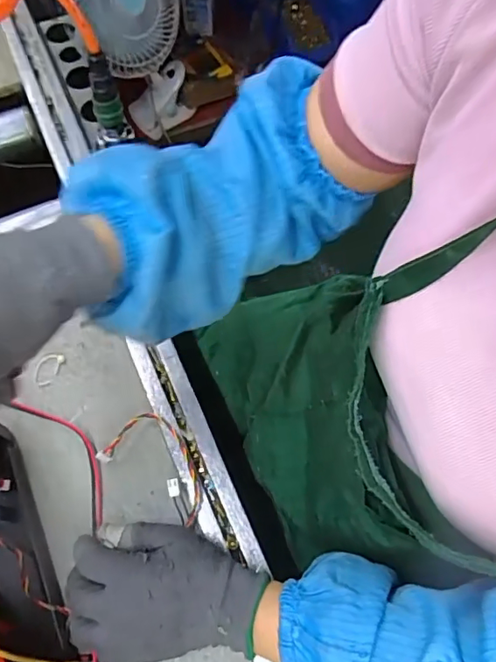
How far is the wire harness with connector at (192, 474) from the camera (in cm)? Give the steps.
Edges: (97, 452), (196, 523)
Real size ~ 10.4 cm
Apparent size = sqrt((196 - 97)**2 + (523 - 452)**2) = 122 px
Focal length ~ 510 px
Depth = focal length * real size / apparent size = 510 * 10.4 / 122 = 43.5 cm
